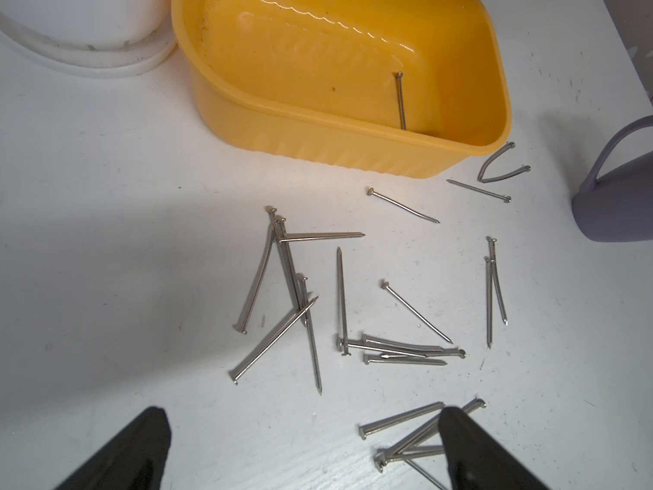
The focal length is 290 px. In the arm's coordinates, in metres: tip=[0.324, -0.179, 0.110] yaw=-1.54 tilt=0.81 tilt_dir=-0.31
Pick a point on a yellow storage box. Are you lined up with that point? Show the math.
Yellow storage box: at (300, 139)
Spot straight below the gripper: (256, 383)
Offset right in the image ≈ 0.016 m
Offset up in the image ≈ 0.146 m
Image right, in the arm's axes = (cos(yaw), sin(yaw)) = (cos(-1.54), sin(-1.54)) = (0.031, -1.000)
Image up, in the arm's axes = (-sin(yaw), cos(yaw)) = (1.000, 0.031)
Move = offset right * image right + offset up * image up = 0.016 * (0.031, -1.000) + 0.146 * (1.000, 0.031) = (0.146, -0.011) m
Target = tip + move = (0.324, -0.179) + (0.146, -0.011) = (0.470, -0.190) m
Distance to move = sqrt(0.146^2 + (-0.011)^2) = 0.146 m
Lined up (within 0.02 m)? 0.146 >= 0.02, so no
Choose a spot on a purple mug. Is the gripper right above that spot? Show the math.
Purple mug: at (651, 189)
Spot straight below the gripper: (256, 383)
Offset right in the image ≈ 0.339 m
Offset up in the image ≈ 0.148 m
Image right, in the arm's axes = (cos(yaw), sin(yaw)) = (cos(-1.54), sin(-1.54)) = (0.031, -1.000)
Image up, in the arm's axes = (-sin(yaw), cos(yaw)) = (1.000, 0.031)
Move = offset right * image right + offset up * image up = 0.339 * (0.031, -1.000) + 0.148 * (1.000, 0.031) = (0.159, -0.334) m
Target = tip + move = (0.324, -0.179) + (0.159, -0.334) = (0.483, -0.513) m
Distance to move = sqrt(0.159^2 + (-0.334)^2) = 0.370 m
Lined up (within 0.02 m)? 0.370 >= 0.02, so no
